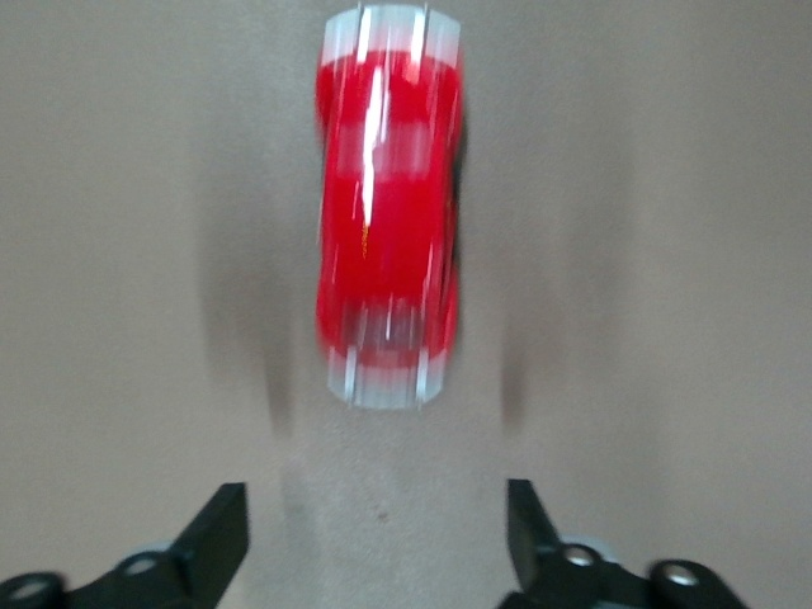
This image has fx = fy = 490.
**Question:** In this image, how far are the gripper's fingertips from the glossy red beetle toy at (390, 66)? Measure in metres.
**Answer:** About 0.134 m straight-line.

